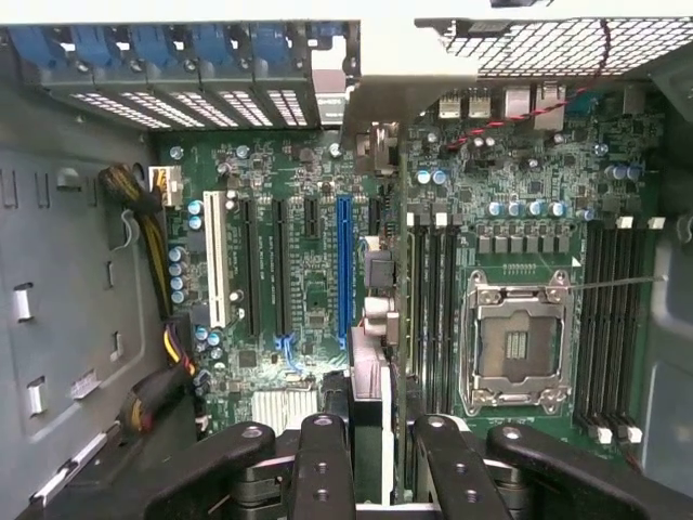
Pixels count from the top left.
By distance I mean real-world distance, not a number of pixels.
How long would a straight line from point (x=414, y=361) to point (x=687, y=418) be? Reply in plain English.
The distance of point (x=414, y=361) from point (x=687, y=418) is about 0.170m.
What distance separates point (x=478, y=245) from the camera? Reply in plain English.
The z-distance from the camera to point (x=478, y=245) is 0.276m.
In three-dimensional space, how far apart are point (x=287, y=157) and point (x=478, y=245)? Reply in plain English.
From point (x=287, y=157) to point (x=478, y=245) it is 0.135m.
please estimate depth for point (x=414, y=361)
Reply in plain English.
Point (x=414, y=361) lies at roughly 0.289m from the camera.
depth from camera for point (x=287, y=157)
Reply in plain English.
Point (x=287, y=157) sits 0.271m from the camera.
